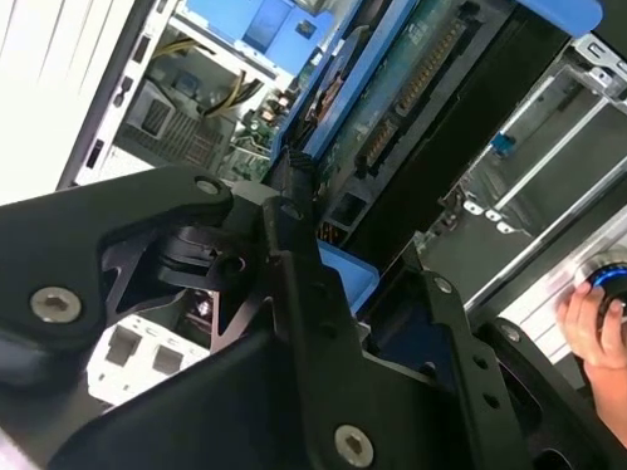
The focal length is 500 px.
Guess how far the surface at (302,468) is from the lens. Tell me briefly.
Answer:
It's about 6.1 cm away.
Tell me the distance from the viewpoint to the surface at (131,287). Tell me briefly.
Answer:
The depth is 9.8 cm.
Report the depth value at the surface at (11,319). Tell me briefly.
Answer:
Roughly 6.2 cm from the viewpoint.
I'm wondering how far the surface at (131,287) is from the surface at (592,323). Tell me briefly.
Answer:
The distance is about 61.4 cm.
I need the depth offset of the surface at (519,34) relative to the surface at (238,352), please. Tell me briefly.
Answer:
2.1 cm behind.
